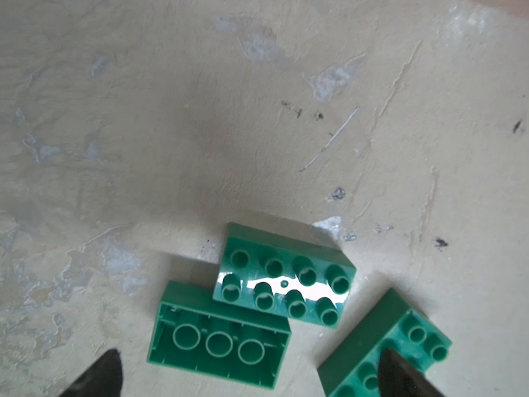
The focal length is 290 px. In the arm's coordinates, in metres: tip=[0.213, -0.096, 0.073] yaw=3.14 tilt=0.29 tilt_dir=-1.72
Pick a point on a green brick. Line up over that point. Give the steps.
Green brick: pixel (218, 344)
Spot straight below the gripper: (243, 295)
Gap right in the picture ≈ -0.012 m
Gap up in the picture ≈ -0.025 m
Picture right, in the arm's axes = (cos(yaw), sin(yaw)) = (cos(3.14), sin(3.14)) = (-1.000, 0.002)
Picture up, in the arm's axes = (-sin(yaw), cos(yaw)) = (-0.002, -1.000)
Move = gap right * picture right + gap up * picture up = -0.012 * (-1.000, 0.002) + (-0.025) * (-0.002, -1.000) = (0.012, 0.025) m
New position = tip + move = (0.213, -0.096) + (0.012, 0.025) = (0.225, -0.071) m
Distance to move = sqrt(0.012^2 + 0.025^2) = 0.028 m
Lined up already (within 0.02 m)? 0.028 >= 0.02, so no
